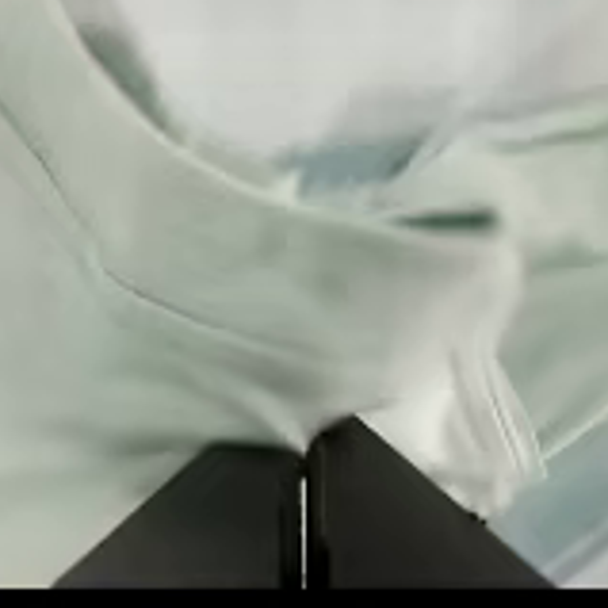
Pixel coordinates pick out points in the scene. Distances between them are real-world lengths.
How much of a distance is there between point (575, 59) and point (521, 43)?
42mm

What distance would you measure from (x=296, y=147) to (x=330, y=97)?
0.022 meters

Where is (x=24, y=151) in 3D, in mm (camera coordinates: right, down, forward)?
(-76, -42, 251)

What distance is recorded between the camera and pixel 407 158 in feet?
1.156

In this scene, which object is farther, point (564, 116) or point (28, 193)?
point (564, 116)

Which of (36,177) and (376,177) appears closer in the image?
(36,177)

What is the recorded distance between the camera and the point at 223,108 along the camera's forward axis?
0.289 metres

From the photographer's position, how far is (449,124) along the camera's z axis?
36.4cm

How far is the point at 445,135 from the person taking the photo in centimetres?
36.4

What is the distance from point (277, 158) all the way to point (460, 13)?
101 millimetres

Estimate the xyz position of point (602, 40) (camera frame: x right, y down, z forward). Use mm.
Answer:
(137, -121, 416)

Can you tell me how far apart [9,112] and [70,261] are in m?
0.046

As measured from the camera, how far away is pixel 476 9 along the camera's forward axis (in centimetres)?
35.3

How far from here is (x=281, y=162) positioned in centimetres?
31.1

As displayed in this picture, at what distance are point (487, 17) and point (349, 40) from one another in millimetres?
75

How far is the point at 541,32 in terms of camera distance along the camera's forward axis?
0.385 meters

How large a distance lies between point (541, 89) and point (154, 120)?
19.7 centimetres

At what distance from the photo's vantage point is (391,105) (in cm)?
34.0

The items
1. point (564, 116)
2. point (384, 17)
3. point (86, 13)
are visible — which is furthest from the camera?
point (564, 116)

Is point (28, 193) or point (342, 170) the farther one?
point (342, 170)

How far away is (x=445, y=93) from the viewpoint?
0.357 meters

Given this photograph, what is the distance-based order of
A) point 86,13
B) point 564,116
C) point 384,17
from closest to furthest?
point 86,13, point 384,17, point 564,116

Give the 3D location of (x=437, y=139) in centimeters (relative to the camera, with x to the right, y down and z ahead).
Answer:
(5.3, -6.5, 36.2)
